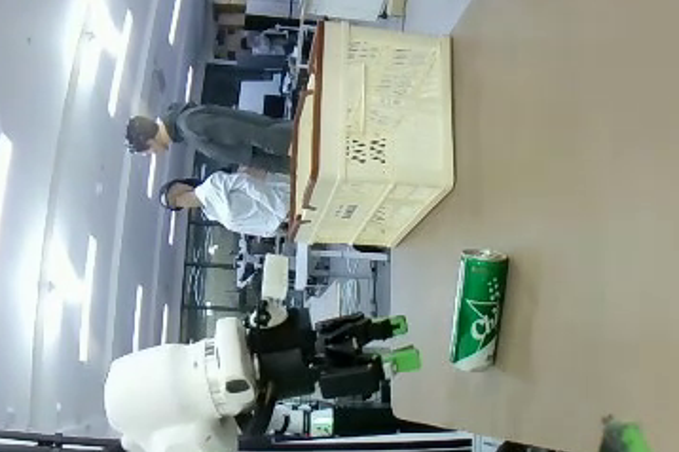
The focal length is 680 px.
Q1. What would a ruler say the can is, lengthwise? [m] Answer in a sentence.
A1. The maximum extent of the can is roughly 0.145 meters.

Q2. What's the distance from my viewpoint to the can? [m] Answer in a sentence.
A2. The can is at a depth of 0.774 meters.

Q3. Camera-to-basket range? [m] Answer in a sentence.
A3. In this image, the depth of the basket is roughly 0.941 meters.

